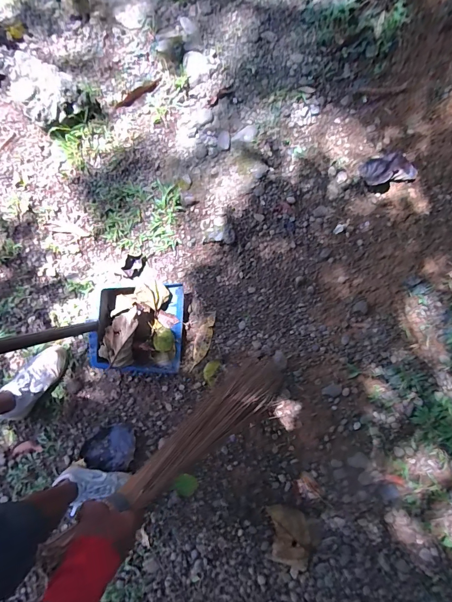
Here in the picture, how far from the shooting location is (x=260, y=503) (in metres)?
0.943

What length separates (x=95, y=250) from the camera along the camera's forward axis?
1205 mm

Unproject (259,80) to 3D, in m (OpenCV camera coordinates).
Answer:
(0.124, -0.819, 1.264)

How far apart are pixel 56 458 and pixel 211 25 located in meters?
1.659

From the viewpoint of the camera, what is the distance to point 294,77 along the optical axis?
1258mm

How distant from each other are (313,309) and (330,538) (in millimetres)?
628

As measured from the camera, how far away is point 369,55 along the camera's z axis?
4.128 ft

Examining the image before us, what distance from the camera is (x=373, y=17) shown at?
1268 mm

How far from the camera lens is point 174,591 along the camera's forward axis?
0.930 meters

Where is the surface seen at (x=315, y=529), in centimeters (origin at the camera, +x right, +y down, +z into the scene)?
(23.8, 60.9, 90.3)

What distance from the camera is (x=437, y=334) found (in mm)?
982

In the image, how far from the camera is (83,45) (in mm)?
1447

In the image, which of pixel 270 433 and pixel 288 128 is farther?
pixel 288 128

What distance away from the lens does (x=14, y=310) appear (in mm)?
1182

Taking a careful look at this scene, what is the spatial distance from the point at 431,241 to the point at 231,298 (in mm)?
627

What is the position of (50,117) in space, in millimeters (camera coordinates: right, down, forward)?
(-617, -645, 1192)

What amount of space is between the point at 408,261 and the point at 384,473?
61.3 centimetres

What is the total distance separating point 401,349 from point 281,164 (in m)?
0.713

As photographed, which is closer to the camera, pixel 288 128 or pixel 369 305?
pixel 369 305

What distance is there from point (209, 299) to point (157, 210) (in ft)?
1.198

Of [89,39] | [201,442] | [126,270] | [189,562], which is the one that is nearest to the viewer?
[201,442]

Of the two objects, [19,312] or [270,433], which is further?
[19,312]

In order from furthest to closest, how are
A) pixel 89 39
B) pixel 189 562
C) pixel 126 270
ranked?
pixel 89 39 → pixel 126 270 → pixel 189 562
